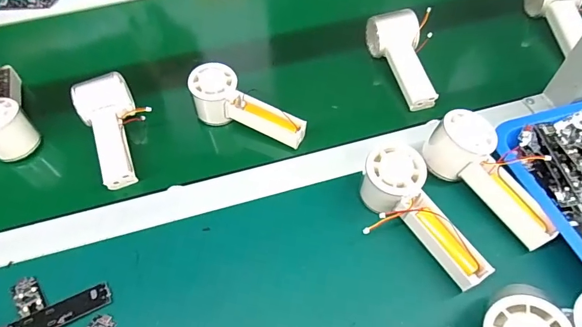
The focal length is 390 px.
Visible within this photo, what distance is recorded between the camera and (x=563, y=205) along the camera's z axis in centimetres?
40.4

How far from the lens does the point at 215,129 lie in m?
0.531

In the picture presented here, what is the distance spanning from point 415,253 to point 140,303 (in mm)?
270

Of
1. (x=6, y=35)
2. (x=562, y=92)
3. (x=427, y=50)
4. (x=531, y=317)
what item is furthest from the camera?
(x=6, y=35)

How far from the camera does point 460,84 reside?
2.386 feet

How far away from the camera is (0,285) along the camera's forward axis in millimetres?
387

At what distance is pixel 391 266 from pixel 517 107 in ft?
0.950

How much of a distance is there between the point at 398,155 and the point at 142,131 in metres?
0.340

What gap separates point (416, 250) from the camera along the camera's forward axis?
388 millimetres

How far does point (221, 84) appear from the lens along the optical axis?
0.475 meters

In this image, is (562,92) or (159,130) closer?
(562,92)

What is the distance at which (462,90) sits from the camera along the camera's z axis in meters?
0.731

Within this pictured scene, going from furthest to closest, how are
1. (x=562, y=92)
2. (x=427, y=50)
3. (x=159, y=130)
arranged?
(x=427, y=50)
(x=159, y=130)
(x=562, y=92)

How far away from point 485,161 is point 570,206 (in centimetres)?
9.3

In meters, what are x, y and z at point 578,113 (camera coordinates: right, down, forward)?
(0.331, -0.058, 0.455)

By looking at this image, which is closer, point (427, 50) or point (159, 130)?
point (159, 130)

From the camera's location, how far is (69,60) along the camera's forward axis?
110.0cm

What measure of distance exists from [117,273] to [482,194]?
38.1 cm

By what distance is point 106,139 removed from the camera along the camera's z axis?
18.10 inches

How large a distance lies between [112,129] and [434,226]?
14.78 inches

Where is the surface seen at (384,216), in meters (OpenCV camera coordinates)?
(0.090, 0.050, 0.379)

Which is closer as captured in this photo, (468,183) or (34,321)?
(34,321)

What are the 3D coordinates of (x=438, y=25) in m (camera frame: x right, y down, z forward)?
(0.265, -0.247, 0.706)
